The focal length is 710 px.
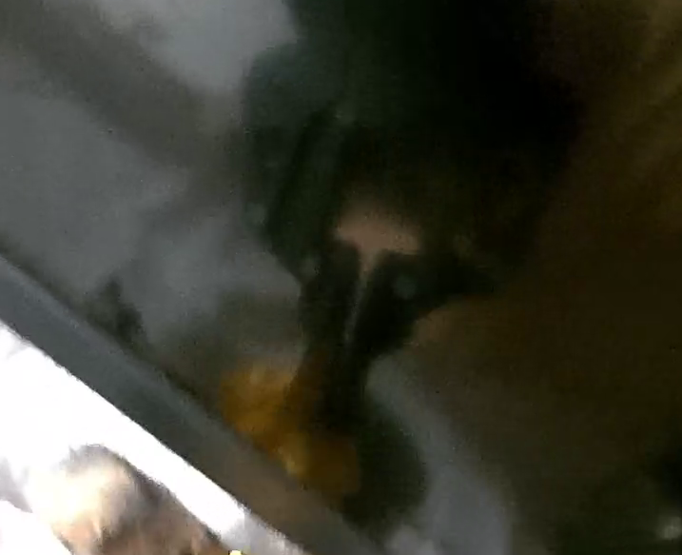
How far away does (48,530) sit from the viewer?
189 mm

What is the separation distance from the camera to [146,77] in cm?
13.9

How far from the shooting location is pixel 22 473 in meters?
0.19

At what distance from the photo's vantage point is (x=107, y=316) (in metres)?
0.17

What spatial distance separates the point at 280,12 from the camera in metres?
0.13

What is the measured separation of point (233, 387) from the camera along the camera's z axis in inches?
7.11

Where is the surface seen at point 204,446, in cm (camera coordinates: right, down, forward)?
(-3.7, 4.5, 18.6)

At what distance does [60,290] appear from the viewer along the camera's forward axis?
6.77 inches

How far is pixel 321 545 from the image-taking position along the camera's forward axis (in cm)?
19.9

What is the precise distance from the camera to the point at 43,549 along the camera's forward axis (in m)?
0.18
